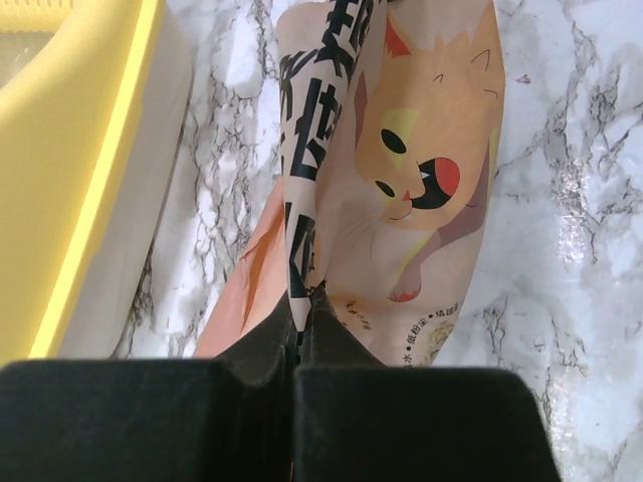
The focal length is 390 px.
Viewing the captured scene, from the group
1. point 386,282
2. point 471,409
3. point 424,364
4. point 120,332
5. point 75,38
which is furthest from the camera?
point 120,332

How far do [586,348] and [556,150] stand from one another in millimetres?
122

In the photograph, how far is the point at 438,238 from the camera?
165 mm

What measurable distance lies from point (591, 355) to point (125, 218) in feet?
1.004

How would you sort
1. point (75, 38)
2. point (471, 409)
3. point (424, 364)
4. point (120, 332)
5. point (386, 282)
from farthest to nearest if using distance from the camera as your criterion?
point (120, 332)
point (75, 38)
point (424, 364)
point (386, 282)
point (471, 409)

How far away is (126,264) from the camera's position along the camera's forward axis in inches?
11.34

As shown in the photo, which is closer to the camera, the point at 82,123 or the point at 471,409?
the point at 471,409

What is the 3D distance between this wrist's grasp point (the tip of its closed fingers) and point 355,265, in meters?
0.022

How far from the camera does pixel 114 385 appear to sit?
1.30 inches

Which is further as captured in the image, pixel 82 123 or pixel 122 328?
pixel 122 328

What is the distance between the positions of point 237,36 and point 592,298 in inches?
13.07

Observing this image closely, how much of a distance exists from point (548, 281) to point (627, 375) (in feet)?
0.208

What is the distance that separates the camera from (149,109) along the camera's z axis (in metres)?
0.271

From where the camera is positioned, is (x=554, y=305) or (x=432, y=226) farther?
(x=554, y=305)

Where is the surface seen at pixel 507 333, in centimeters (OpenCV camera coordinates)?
(11.1, 5.3, 23.7)

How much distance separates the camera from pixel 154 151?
0.290 meters

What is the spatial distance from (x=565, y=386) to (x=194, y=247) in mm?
269

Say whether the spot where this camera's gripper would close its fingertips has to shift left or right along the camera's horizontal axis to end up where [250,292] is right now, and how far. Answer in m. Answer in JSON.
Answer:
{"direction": "left", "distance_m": 0.028}

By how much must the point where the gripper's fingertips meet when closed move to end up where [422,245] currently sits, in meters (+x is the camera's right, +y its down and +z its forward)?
(0.047, -0.019, 0.012)

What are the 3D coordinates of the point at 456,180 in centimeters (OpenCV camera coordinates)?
(5.6, -2.8, 16.7)

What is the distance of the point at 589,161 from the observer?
241 millimetres

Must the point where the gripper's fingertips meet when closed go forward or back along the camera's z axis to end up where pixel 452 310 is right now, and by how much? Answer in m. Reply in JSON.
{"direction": "forward", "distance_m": 0.033}

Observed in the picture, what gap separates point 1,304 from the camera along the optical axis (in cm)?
21.2

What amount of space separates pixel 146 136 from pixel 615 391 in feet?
1.091

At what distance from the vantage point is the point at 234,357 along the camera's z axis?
0.267 feet

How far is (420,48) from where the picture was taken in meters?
0.158

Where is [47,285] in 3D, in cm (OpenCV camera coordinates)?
(-16.4, 2.4, 23.1)
